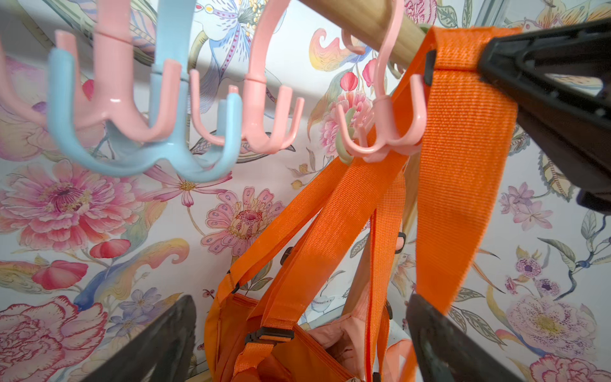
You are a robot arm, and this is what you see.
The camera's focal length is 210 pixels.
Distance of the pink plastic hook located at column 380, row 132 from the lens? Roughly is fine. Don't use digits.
One hundred forty millimetres.

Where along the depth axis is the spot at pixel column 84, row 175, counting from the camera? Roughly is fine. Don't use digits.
Two hundred thirty-two millimetres.

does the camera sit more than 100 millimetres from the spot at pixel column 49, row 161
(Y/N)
Y.

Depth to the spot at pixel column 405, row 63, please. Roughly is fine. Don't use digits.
One hundred eighty millimetres.

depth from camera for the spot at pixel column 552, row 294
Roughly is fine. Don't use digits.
Four hundred twenty-two millimetres.

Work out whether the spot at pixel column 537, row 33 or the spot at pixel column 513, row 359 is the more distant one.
The spot at pixel column 513, row 359.

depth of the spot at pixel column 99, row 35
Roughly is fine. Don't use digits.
Seventy-six millimetres.

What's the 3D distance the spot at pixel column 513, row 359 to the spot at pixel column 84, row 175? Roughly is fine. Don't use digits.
Eight hundred twenty-one millimetres.

